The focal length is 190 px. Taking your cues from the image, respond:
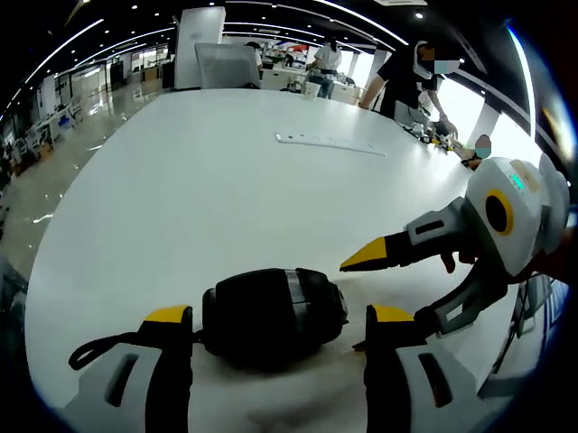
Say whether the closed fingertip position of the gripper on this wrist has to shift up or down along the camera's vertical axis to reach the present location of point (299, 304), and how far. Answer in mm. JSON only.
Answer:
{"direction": "up", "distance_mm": 19}

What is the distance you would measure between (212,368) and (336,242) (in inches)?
7.49

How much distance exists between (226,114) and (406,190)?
512mm

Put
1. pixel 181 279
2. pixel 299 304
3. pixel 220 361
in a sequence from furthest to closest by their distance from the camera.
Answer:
pixel 181 279 → pixel 220 361 → pixel 299 304

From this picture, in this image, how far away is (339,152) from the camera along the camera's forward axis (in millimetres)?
400

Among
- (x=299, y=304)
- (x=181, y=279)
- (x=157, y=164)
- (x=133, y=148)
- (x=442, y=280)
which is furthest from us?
(x=133, y=148)

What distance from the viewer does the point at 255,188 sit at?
0.27 meters

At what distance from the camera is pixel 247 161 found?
0.31m

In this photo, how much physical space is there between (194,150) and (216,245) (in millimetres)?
222

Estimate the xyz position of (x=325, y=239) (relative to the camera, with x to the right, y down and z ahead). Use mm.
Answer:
(49, 24, 225)

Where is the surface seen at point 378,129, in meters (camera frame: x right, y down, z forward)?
(0.402, -0.383, 0.675)

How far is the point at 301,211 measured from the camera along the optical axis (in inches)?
9.81

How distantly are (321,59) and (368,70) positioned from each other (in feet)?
11.90

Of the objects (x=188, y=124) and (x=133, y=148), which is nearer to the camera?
(x=133, y=148)

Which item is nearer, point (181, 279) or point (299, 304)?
point (299, 304)

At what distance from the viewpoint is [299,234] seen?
22.4 centimetres

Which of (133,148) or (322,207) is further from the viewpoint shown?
(133,148)

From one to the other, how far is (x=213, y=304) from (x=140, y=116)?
718 mm

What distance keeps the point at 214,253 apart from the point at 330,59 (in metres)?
2.97

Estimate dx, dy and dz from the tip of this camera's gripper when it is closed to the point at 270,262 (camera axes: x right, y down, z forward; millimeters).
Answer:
(-18, -14, 78)

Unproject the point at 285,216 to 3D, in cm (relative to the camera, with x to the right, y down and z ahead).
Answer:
(0.2, -0.3, 23.8)

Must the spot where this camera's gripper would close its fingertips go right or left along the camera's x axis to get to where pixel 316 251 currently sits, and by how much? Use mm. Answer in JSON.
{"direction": "right", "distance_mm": 33}

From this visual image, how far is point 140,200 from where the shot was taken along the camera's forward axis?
21.7 centimetres

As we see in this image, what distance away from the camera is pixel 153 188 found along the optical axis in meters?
0.24

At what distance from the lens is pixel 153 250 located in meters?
0.17

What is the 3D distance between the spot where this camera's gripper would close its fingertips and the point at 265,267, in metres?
0.08

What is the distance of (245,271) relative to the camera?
0.596 feet
